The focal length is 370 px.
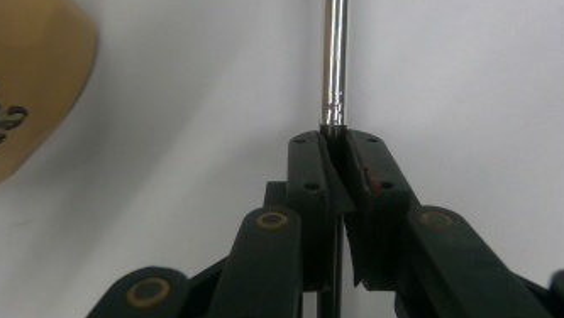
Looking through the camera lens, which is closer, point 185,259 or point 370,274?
point 370,274

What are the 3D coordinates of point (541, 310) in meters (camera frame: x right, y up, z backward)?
(0.036, -0.021, -0.050)

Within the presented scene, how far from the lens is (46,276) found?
128 mm

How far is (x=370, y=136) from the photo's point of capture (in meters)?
0.090

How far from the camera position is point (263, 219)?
7.2 centimetres

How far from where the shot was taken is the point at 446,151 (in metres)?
0.114

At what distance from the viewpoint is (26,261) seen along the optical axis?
0.128 m

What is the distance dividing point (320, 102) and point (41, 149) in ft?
0.297

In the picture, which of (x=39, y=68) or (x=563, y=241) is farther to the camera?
(x=563, y=241)

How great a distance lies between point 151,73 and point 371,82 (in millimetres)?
68

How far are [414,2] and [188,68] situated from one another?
0.071 meters

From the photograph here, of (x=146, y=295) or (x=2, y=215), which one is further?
(x=2, y=215)

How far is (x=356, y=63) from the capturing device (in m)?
0.110

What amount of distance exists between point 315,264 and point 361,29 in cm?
7.0

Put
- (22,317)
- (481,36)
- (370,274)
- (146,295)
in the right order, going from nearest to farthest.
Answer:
(146,295)
(370,274)
(481,36)
(22,317)

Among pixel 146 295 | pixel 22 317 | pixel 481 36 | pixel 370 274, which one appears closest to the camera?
pixel 146 295

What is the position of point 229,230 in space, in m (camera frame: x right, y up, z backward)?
(-0.017, -0.023, -0.122)

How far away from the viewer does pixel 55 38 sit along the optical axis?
92 millimetres

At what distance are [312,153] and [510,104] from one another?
0.229 ft

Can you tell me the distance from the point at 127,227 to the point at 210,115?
1.83 inches

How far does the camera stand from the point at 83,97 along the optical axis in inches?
4.60

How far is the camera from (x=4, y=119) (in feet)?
0.286

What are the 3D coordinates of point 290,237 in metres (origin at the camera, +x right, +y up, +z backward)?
(0.002, -0.014, -0.067)
